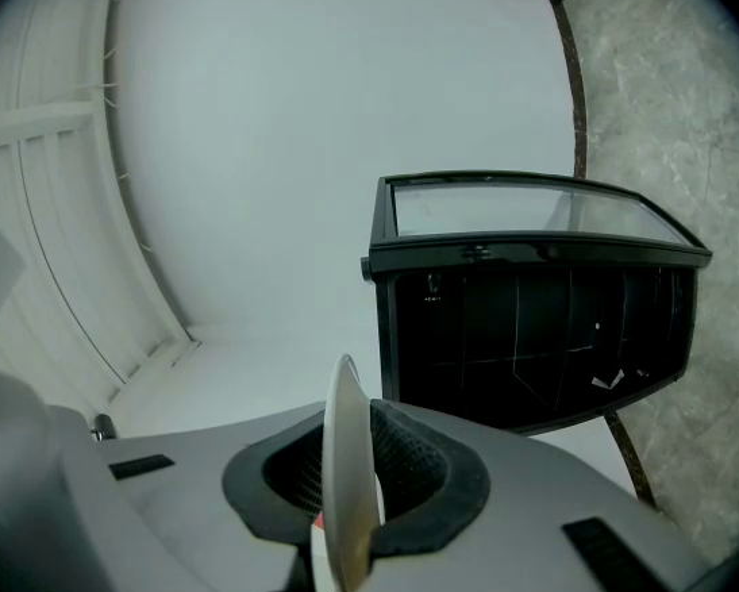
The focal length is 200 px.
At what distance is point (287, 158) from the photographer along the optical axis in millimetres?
791

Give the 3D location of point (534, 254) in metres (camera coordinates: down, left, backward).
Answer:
(-0.063, -0.245, -0.257)

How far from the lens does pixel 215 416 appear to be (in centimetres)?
85.5

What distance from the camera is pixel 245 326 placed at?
1338 millimetres

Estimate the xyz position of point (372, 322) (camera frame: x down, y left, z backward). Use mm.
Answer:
(156, -17, -1201)

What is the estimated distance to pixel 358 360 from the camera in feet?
3.629

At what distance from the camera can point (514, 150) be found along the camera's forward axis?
2.272 ft

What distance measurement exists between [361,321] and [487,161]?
1.034 meters

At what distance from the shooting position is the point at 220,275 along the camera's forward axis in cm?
113.0

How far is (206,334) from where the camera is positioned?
1.412 m

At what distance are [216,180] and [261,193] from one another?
286mm

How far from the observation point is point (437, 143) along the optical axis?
729 mm

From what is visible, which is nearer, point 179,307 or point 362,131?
point 362,131

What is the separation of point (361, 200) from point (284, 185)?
1.220ft

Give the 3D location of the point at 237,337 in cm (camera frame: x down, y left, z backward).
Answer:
(31.3, 102.1, -138.6)

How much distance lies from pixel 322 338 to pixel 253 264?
622 mm

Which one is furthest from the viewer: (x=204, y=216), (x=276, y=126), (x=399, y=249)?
(x=204, y=216)

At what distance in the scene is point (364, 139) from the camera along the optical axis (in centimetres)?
74.5

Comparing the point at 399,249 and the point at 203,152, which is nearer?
the point at 399,249

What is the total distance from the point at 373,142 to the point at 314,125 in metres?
0.268

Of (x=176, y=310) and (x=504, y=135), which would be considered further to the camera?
(x=176, y=310)

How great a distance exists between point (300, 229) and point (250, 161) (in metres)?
0.418

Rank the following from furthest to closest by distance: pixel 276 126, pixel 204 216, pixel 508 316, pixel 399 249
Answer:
pixel 204 216 > pixel 276 126 > pixel 508 316 > pixel 399 249
